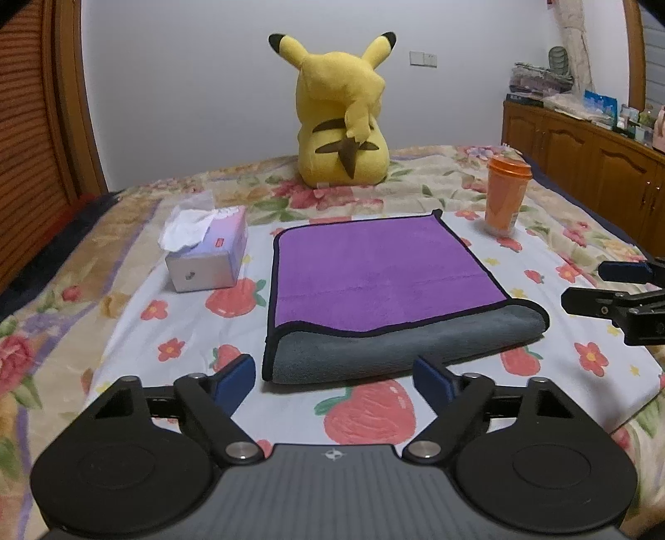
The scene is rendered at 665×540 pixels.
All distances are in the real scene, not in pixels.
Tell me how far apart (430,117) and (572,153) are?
0.867m

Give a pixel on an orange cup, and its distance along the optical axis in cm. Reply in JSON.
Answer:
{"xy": [505, 195], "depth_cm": 44.4}

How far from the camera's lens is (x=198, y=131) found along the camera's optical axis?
4.715 ft

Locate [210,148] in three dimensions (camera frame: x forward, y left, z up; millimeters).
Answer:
(1515, 700, 775)

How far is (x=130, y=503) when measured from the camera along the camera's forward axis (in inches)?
1.40

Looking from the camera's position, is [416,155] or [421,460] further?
[416,155]

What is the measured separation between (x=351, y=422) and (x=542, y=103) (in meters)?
1.925

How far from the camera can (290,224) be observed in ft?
1.766

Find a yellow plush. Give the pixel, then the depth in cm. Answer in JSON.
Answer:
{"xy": [343, 121], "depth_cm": 65.7}

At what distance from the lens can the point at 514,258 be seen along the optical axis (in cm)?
43.3

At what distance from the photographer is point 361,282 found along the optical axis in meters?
0.388

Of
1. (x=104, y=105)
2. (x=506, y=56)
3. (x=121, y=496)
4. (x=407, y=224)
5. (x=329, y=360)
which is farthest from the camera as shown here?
(x=506, y=56)

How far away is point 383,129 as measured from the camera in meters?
1.621

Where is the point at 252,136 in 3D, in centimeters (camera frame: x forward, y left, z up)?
(151.9, 45.9, 82.8)

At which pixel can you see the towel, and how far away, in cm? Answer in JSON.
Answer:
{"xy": [374, 266], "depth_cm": 41.6}

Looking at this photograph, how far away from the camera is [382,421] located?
9.31 inches

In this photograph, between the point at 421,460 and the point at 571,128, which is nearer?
the point at 421,460

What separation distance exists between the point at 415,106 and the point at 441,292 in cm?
162.5

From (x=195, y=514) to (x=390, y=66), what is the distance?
6.162 feet

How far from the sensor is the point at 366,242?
47.0 centimetres

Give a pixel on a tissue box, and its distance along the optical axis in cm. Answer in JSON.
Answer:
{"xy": [208, 254], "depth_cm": 36.3}

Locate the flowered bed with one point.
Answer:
(69, 353)
